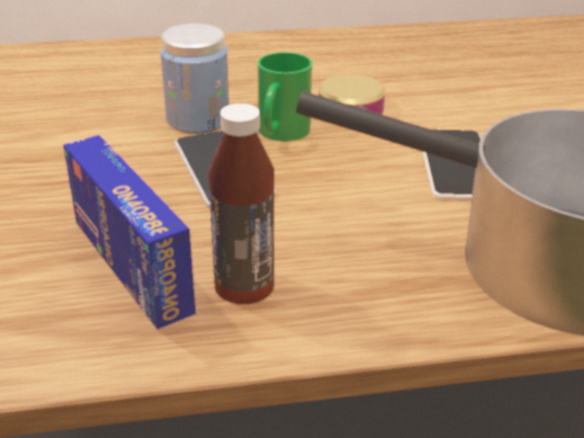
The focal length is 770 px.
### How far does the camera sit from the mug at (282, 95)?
89.3 cm

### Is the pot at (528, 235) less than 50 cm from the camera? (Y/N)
N

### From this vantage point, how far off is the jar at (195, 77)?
89.3 cm

